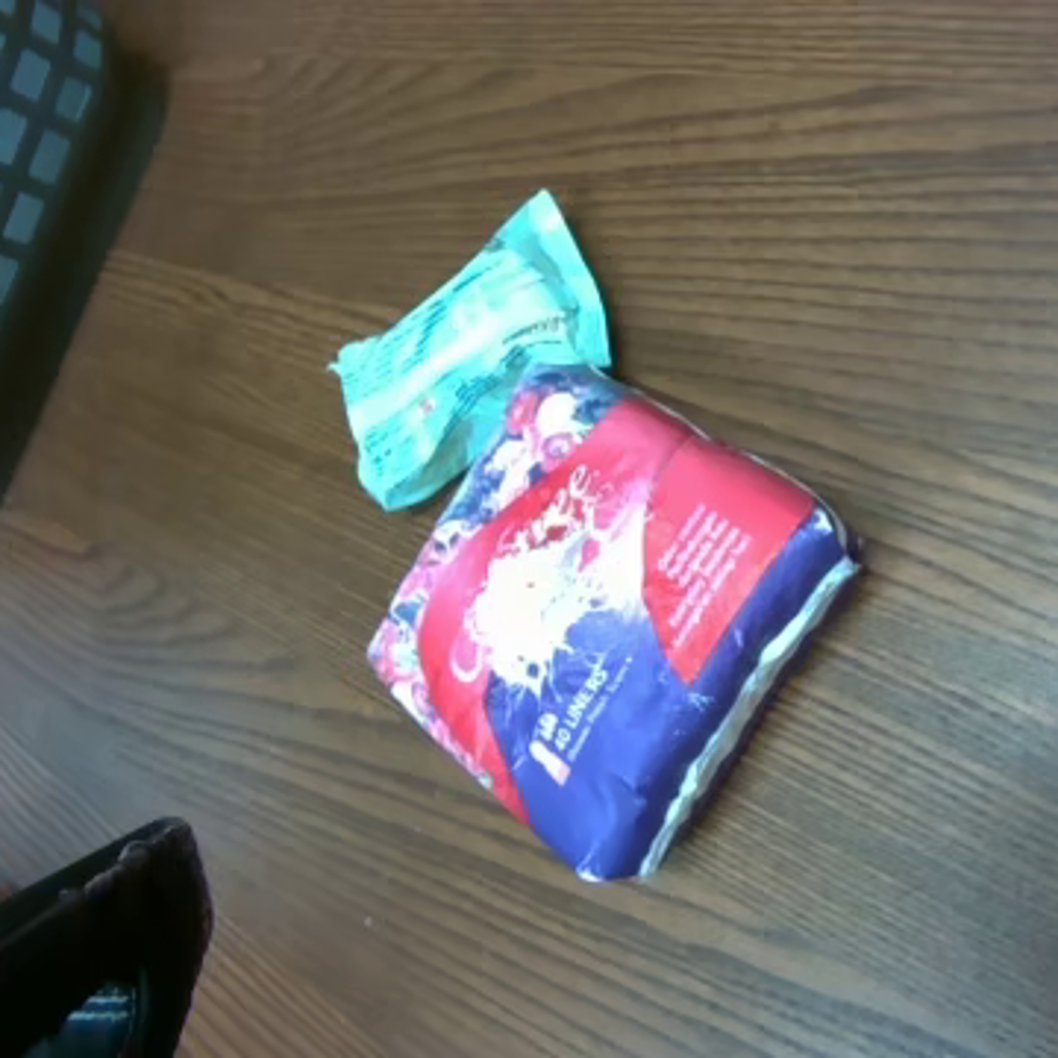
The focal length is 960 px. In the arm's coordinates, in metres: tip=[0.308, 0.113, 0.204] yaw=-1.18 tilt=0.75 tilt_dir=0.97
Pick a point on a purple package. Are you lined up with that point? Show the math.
Purple package: pixel (627, 577)
Going straight down, the gripper lands at: (996, 759)
Error right in the picture: about -0.094 m
Error up in the picture: about 0.053 m
Picture right, in the arm's axes = (cos(yaw), sin(yaw)) = (cos(-1.18), sin(-1.18)) = (0.381, -0.925)
Picture up, in the arm's axes = (-sin(yaw), cos(yaw)) = (0.925, 0.381)
Move = error right * picture right + error up * picture up = -0.094 * (0.381, -0.925) + 0.053 * (0.925, 0.381) = (0.013, 0.107) m
Target = tip + move = (0.308, 0.113) + (0.013, 0.107) = (0.321, 0.220) m
Length of the move = sqrt(0.013^2 + 0.107^2) = 0.108 m
Lined up (within 0.02 m)? 0.108 >= 0.02, so no
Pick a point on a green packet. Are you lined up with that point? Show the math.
Green packet: pixel (509, 318)
Going straight down, the gripper lands at: (996, 759)
Error right in the picture: about -0.162 m
Error up in the picture: about 0.158 m
Picture right, in the arm's axes = (cos(yaw), sin(yaw)) = (cos(-1.18), sin(-1.18)) = (0.381, -0.925)
Picture up, in the arm's axes = (-sin(yaw), cos(yaw)) = (0.925, 0.381)
Move = error right * picture right + error up * picture up = -0.162 * (0.381, -0.925) + 0.158 * (0.925, 0.381) = (0.084, 0.210) m
Target = tip + move = (0.308, 0.113) + (0.084, 0.210) = (0.392, 0.323) m
Length of the move = sqrt(0.084^2 + 0.210^2) = 0.226 m
Lined up (within 0.02 m)? 0.226 >= 0.02, so no
